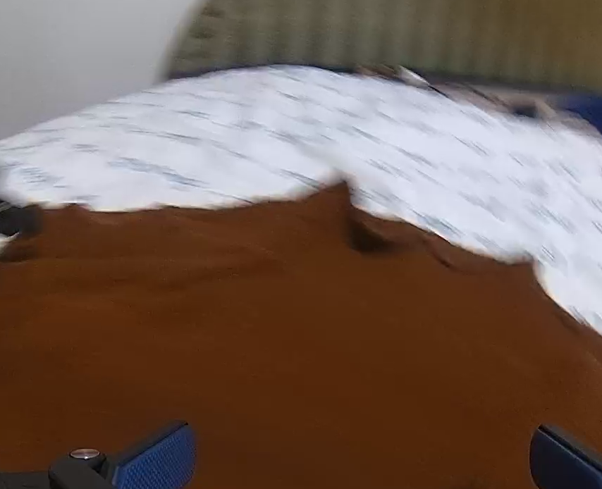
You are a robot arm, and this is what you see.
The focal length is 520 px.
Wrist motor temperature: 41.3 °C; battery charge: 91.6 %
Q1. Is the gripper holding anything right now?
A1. No, its fingers are open and empty

Q2. Looking at this photo, would you say the spot at (577, 330) is nearer to the camera than the spot at (357, 428)? Yes or no?
A2. No

Q3. Depth reading at the brown sweater at (266, 340)? [cm] Round it.
A3. About 25 centimeters

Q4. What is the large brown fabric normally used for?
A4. Probably for wearing or covering something

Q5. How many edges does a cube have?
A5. Twelve edges

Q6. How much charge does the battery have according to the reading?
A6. The battery charge reads 91.6 %.

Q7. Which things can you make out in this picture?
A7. Brown cloth, white patterned sheet, olive ribbed backing, pale wall, gripper fingers

